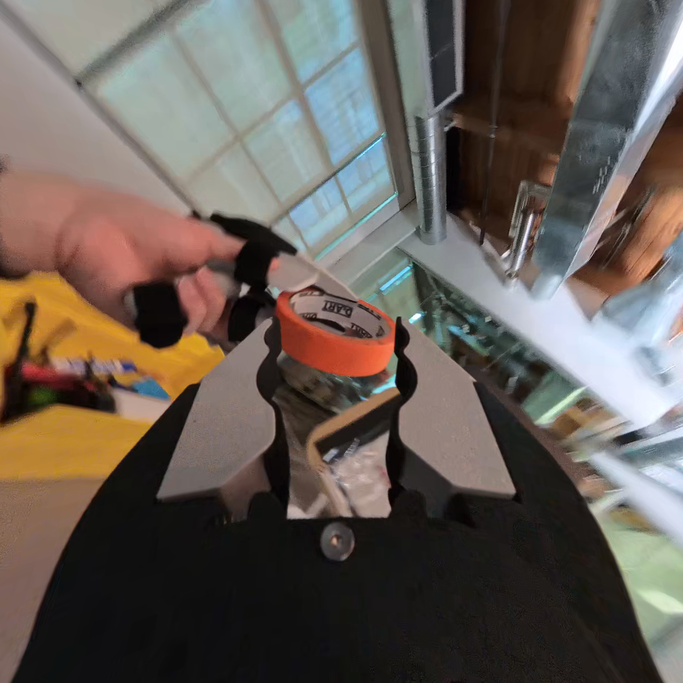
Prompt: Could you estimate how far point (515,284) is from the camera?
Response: Point (515,284) has a depth from the camera of 284.4 cm.

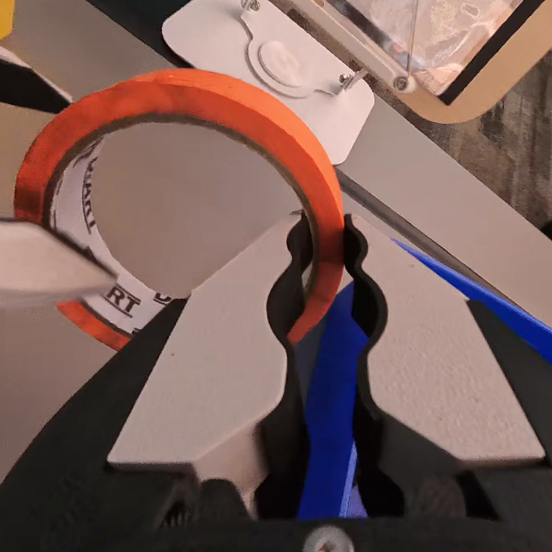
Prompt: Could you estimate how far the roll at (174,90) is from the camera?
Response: The roll at (174,90) has a depth from the camera of 11.1 cm.

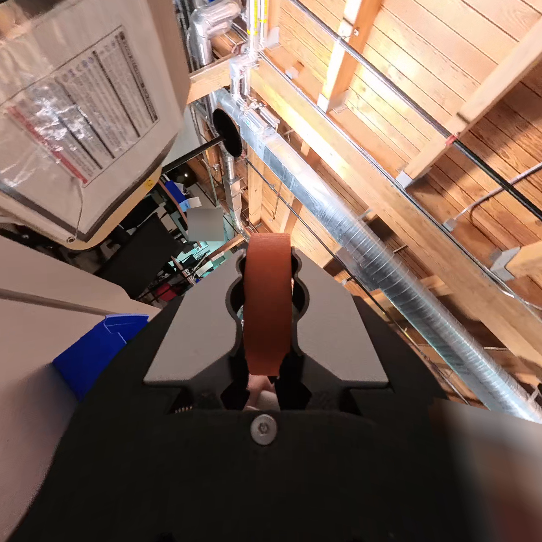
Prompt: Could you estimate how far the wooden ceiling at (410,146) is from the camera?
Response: The wooden ceiling at (410,146) has a depth from the camera of 238.7 cm.

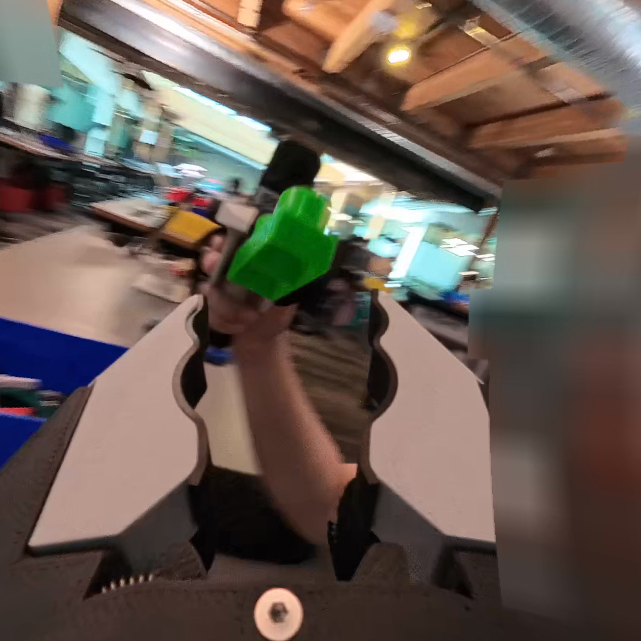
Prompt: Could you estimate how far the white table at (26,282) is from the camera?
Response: The white table at (26,282) has a depth from the camera of 94.6 cm.

